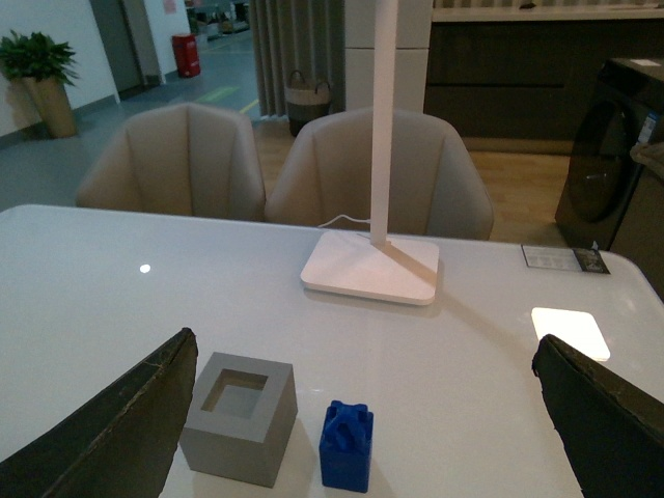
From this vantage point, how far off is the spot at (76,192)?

About 97 cm.

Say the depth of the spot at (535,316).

About 61 cm.

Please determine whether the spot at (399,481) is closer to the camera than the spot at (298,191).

Yes.

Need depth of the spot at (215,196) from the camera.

About 102 cm.

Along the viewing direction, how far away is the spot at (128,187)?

About 101 cm.

